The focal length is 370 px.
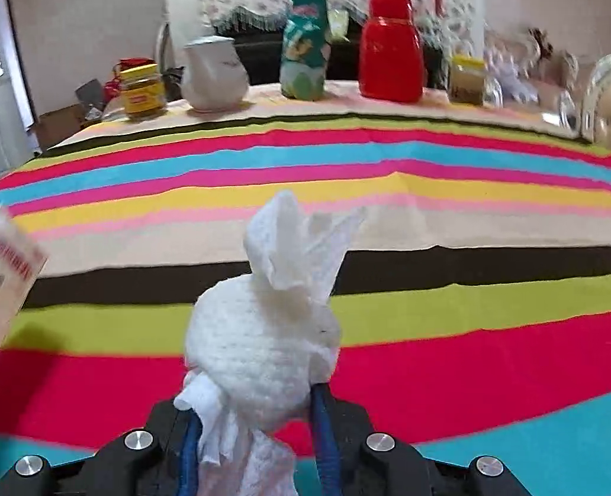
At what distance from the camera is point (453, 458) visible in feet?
0.474

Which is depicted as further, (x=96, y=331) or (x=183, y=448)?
(x=96, y=331)

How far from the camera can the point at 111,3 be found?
2.529 meters

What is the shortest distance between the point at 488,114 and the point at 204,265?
0.678 metres

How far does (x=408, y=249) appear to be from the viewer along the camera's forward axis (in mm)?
281

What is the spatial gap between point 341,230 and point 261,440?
69 mm

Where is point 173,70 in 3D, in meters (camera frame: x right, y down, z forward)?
(-0.862, -1.258, 2.194)

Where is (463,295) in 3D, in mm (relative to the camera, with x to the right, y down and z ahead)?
(111, 31, 238)

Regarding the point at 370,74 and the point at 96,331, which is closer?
the point at 96,331

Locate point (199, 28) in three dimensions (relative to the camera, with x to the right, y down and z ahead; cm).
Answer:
(-66.0, -152.4, 209.6)

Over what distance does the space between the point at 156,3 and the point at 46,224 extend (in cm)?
335.6

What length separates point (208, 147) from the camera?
47.5 centimetres

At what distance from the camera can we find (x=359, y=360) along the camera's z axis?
0.643 feet

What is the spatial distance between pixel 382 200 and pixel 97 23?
3.748 metres

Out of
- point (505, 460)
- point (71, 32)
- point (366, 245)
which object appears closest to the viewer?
point (505, 460)

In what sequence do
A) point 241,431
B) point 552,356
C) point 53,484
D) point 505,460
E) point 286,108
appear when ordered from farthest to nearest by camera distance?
point 286,108, point 552,356, point 505,460, point 241,431, point 53,484

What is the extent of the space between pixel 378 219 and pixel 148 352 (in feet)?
0.709

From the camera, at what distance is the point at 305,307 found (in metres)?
0.103

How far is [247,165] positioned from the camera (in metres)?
0.419

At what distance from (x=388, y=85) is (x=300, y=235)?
676 mm

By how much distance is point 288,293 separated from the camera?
0.334 feet

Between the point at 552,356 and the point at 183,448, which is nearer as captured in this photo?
the point at 183,448

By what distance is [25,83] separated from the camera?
9.312ft
